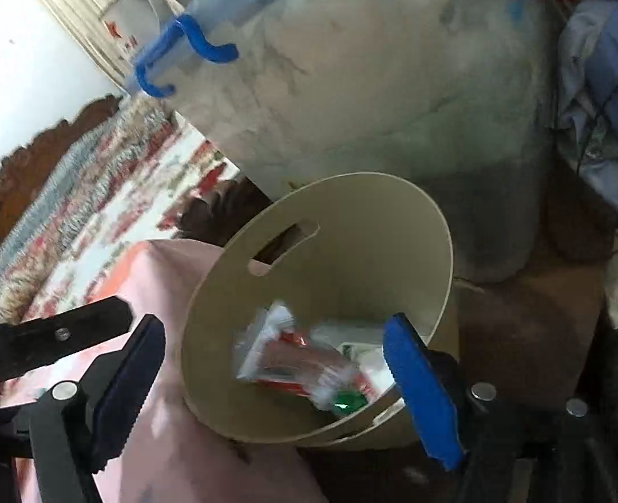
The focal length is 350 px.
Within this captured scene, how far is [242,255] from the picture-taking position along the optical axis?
1.050ft

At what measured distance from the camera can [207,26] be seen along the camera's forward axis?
0.20 meters

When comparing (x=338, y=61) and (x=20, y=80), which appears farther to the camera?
(x=20, y=80)

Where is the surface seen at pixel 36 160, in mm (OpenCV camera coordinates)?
(-1758, -577, 1742)

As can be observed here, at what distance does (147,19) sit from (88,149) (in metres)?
1.80

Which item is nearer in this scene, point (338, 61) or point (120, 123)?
point (338, 61)

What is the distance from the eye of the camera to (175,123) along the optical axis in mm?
1348

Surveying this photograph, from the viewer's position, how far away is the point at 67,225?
1244mm

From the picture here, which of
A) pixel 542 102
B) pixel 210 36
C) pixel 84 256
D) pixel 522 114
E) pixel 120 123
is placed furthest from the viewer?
pixel 120 123

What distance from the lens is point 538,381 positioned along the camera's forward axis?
0.903 ft

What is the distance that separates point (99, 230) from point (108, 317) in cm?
110.6

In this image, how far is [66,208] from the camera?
143.6 centimetres

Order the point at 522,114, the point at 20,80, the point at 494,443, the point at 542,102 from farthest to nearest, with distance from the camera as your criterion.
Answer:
the point at 20,80 > the point at 542,102 > the point at 522,114 > the point at 494,443

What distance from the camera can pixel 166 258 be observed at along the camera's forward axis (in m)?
0.42

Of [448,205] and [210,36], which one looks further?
[448,205]

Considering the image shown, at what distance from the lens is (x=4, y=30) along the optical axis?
1363 mm

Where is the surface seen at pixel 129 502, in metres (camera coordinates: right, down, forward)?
(-0.105, 0.159, 0.157)

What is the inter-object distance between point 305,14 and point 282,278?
23.3 cm

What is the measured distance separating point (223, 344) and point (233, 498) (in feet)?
0.49

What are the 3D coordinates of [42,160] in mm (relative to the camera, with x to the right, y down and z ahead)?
(-1722, -578, 1765)

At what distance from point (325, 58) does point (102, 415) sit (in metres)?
0.24

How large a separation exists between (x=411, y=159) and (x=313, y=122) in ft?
0.29

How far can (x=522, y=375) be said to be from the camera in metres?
0.29
